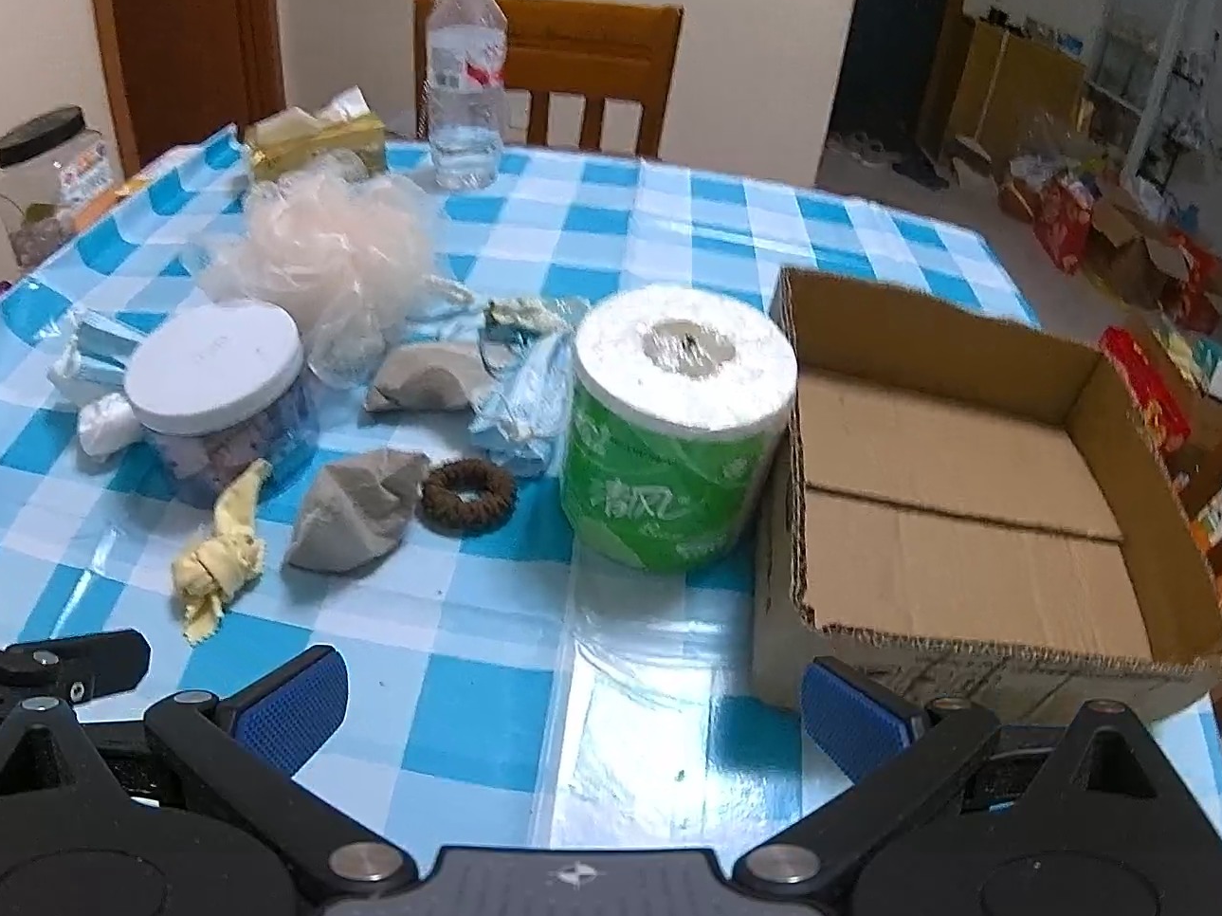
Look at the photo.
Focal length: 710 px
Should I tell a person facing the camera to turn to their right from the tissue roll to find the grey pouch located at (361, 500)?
yes
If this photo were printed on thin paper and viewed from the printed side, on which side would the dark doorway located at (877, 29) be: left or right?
right
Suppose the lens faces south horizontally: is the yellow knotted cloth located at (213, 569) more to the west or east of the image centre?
east
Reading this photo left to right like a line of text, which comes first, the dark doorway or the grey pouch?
the grey pouch
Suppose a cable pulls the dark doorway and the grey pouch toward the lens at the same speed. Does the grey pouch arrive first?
yes
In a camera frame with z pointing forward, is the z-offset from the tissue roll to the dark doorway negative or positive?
positive
